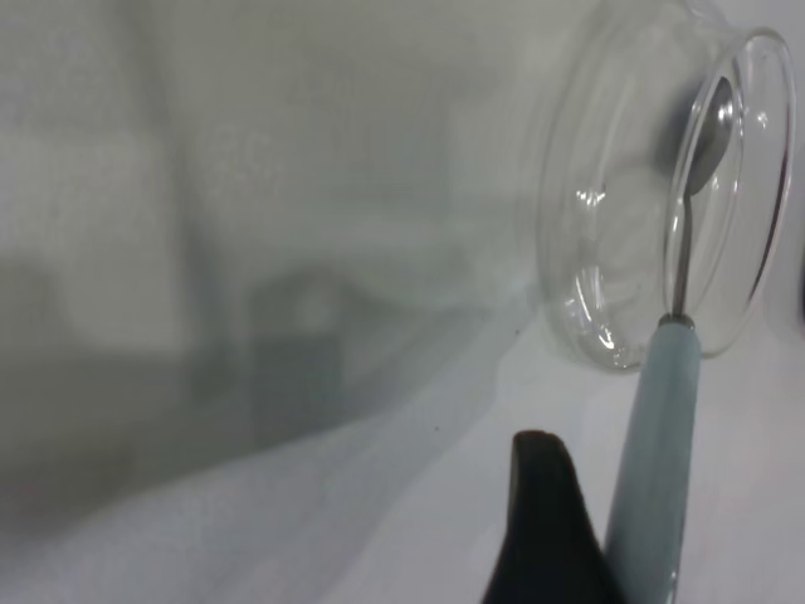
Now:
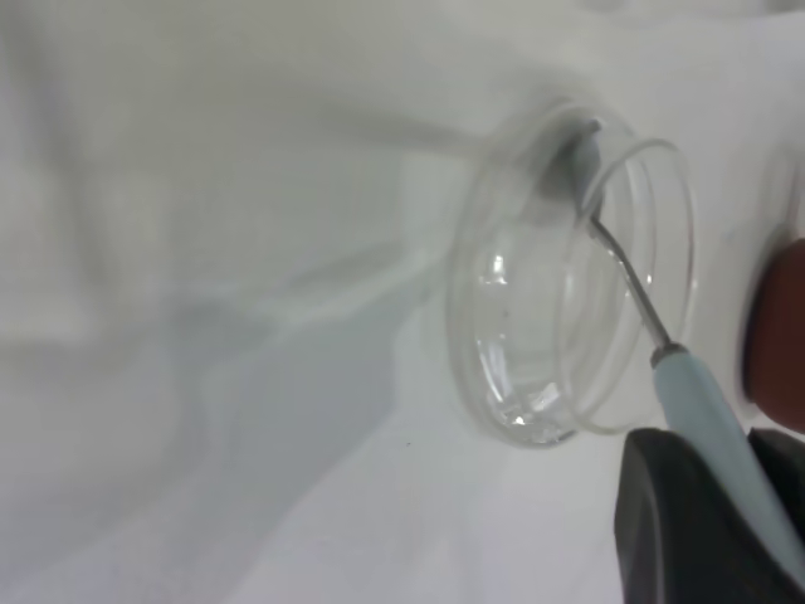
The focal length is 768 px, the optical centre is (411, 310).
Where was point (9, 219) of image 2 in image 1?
[135, 48]
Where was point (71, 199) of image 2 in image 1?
[197, 32]
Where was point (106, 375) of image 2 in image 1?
[227, 239]
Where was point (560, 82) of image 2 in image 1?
out of view
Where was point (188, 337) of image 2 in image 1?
[305, 205]
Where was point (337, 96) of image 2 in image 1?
out of view
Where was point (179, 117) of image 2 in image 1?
out of view
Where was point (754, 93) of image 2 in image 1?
out of view
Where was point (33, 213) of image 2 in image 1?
[159, 43]
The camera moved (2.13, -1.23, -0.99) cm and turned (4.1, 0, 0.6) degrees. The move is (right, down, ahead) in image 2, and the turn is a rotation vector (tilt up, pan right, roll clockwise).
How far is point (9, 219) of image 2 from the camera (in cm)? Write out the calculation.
Match in image 1: (135, 48)
Lens distortion: small
Without the rotation = (135, 48) rotated by (-4.1, 0, -0.6) degrees = (138, 111)
Disparity in x = 138 − 9 = 129 px
Pixels from centre = 138 − 411 = -273 px
Depth = (focal length × move right − pixels from centre × move ahead) / disparity = (768 × 2.13 − (-273) × (-0.99)) / 129 = (1635.84 − 270.27) / 129 = 1365.57 / 129 = 10.6 cm
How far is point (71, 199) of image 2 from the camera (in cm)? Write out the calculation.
Match in image 1: (197, 32)
Lens distortion: small
Without the rotation = (197, 32) rotated by (-4.1, 0, -0.6) degrees = (199, 95)
Disparity in x = 199 − 71 = 128 px
Pixels from centre = 199 − 411 = -212 px
Depth = (focal length × move right − pixels from centre × move ahead) / disparity = (768 × 2.13 − (-212) × (-0.99)) / 128 = (1635.84 − 209.88) / 128 = 1425.96 / 128 = 11.1 cm
